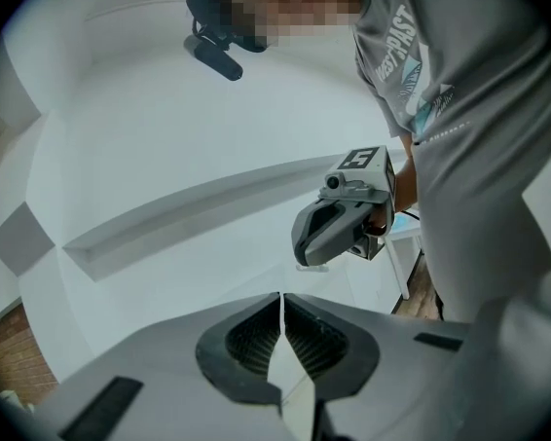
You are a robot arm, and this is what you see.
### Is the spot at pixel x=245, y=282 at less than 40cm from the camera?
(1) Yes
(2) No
2

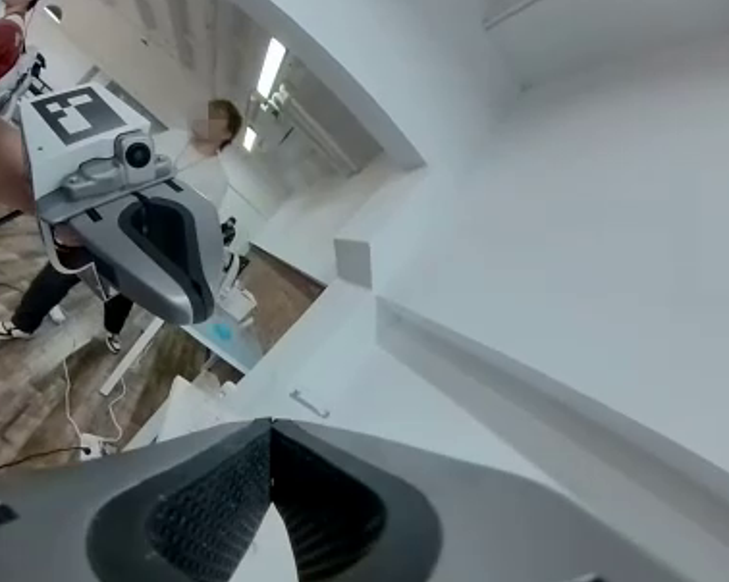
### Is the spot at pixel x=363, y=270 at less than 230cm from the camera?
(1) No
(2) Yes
2

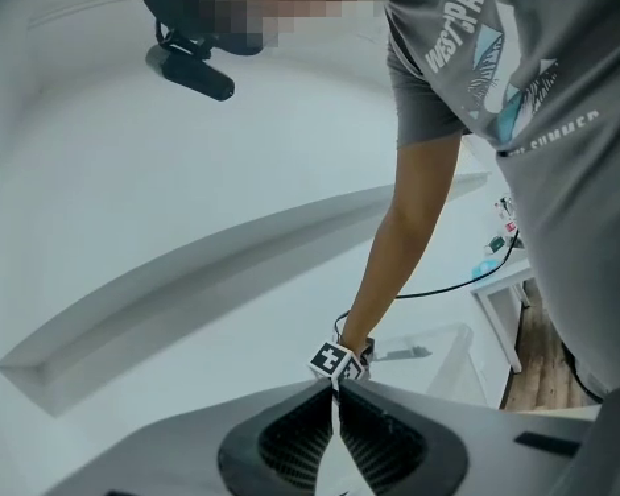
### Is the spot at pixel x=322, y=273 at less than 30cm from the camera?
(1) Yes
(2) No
2

